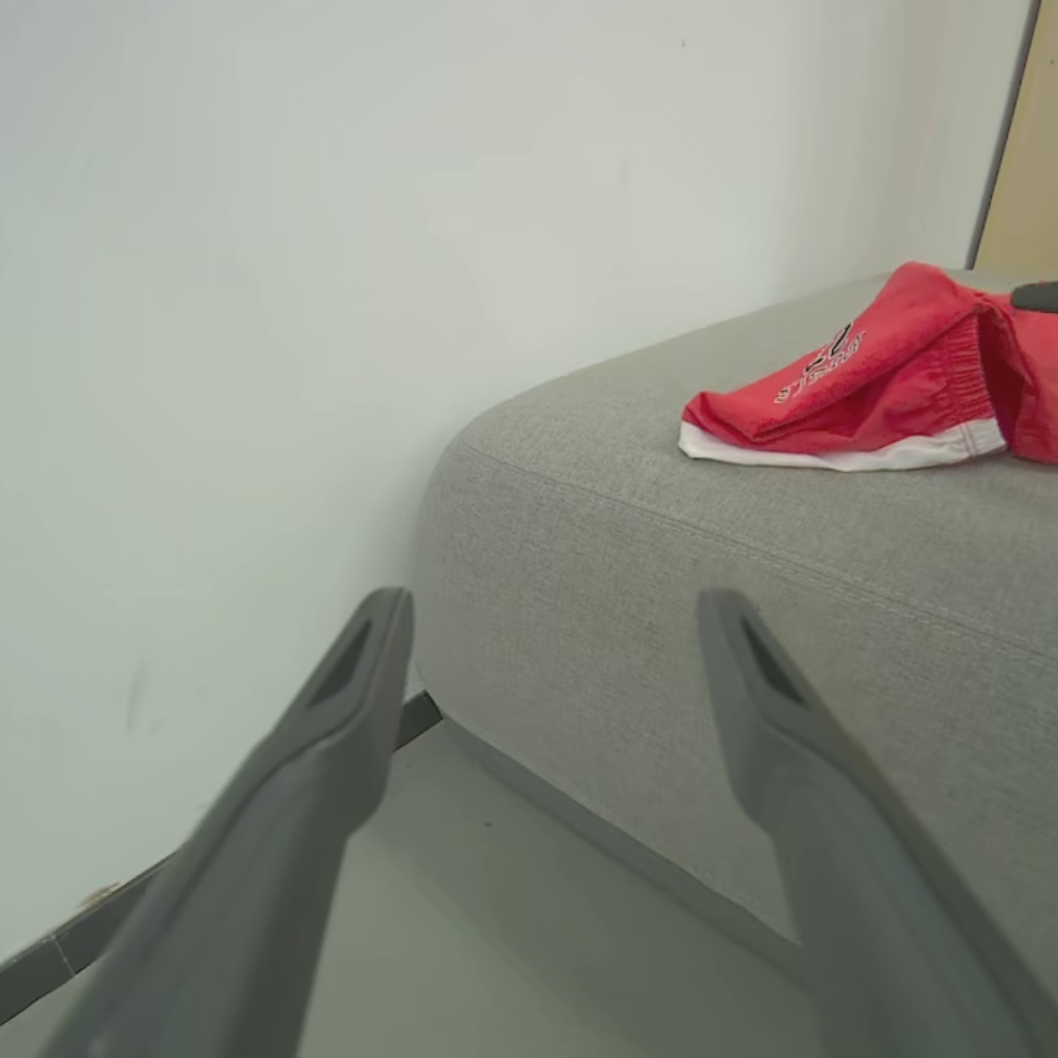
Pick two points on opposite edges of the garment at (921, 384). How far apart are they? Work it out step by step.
True size ≈ 11.2 cm
Edge pixels: (917, 265), (924, 466)
Apparent size = √((924 - 917)² + (466 - 265)²) = 201 px
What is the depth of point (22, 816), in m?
0.42
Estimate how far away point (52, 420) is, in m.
0.36
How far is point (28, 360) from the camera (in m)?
0.34
